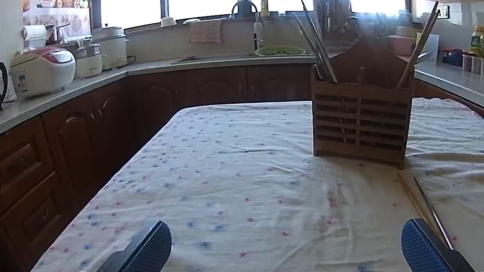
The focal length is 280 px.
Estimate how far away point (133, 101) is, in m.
1.479
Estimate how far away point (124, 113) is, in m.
1.415
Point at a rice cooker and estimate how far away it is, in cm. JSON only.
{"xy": [44, 70], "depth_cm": 85.1}
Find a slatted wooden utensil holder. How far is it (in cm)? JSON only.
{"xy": [359, 119], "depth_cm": 38.9}
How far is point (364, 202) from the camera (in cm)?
31.2
